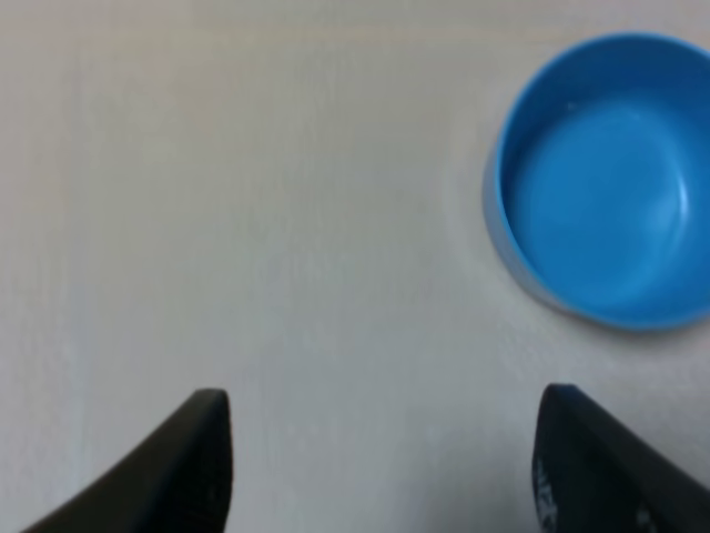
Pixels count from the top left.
How far is the surface at column 556, row 311 from me, looking through this camera, in m? Round it. Answer in JSON.
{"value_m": 0.31}
The bowl at column 605, row 177 is less than 0.2m from camera, true? Answer in JSON.
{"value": false}
How far is the surface at column 321, row 271 from me, looking through this camera, in m? Round it. Answer in JSON.
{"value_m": 0.31}
